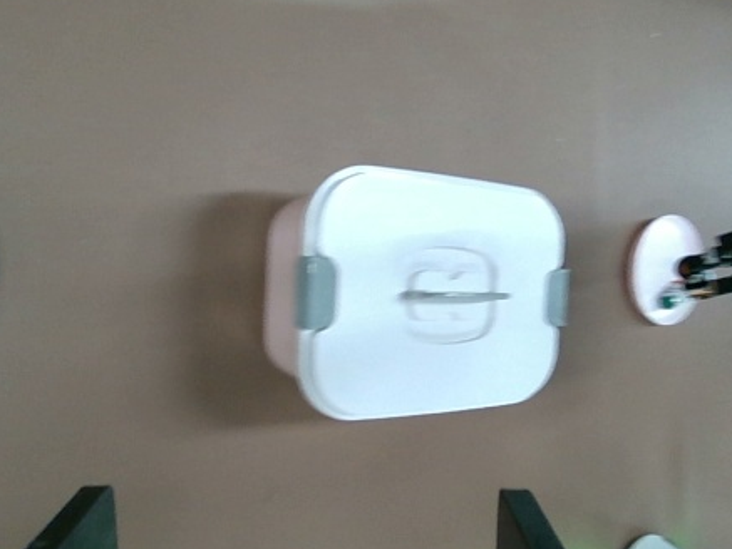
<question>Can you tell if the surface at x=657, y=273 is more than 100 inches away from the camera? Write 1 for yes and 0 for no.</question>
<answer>0</answer>
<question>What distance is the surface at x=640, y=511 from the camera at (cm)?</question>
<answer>111.1 centimeters.</answer>
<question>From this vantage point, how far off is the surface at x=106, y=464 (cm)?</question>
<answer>63.1 centimeters.</answer>
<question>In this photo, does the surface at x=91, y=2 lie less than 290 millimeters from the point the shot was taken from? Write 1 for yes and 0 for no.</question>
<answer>0</answer>
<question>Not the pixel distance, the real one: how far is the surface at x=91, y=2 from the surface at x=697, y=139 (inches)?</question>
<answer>39.5 inches.</answer>
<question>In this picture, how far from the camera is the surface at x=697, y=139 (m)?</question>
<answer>1.151 meters.</answer>
